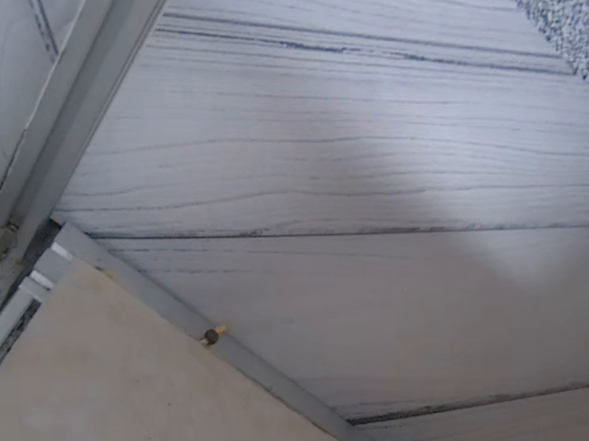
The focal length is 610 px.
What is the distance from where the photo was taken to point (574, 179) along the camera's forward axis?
35.3 cm

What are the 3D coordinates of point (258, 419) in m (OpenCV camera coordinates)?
(-0.024, 0.123, 0.380)

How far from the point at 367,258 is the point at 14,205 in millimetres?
220

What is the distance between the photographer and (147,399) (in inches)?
13.11

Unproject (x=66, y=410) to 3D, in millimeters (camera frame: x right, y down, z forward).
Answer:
(-118, 94, 296)

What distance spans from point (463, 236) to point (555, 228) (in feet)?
0.163

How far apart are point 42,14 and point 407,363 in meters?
0.306

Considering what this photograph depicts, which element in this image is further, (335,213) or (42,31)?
(335,213)

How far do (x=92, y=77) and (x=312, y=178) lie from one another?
5.25 inches

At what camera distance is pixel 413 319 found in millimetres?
407

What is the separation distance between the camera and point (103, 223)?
0.396 meters

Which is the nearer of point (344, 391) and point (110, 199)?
point (110, 199)

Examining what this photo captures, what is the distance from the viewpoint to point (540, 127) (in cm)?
34.1

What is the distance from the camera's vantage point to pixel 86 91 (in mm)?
323

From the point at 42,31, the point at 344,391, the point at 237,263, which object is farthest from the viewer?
the point at 344,391

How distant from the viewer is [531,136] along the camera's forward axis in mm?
344

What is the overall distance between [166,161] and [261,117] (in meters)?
0.064

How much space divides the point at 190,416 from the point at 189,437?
0.014 meters

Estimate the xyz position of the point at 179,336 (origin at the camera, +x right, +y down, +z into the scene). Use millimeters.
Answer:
(-74, 72, 378)

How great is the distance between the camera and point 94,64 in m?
0.316

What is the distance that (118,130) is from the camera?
361 millimetres

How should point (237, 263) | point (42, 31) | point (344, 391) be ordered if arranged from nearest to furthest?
point (42, 31) → point (237, 263) → point (344, 391)

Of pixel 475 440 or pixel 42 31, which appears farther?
pixel 475 440
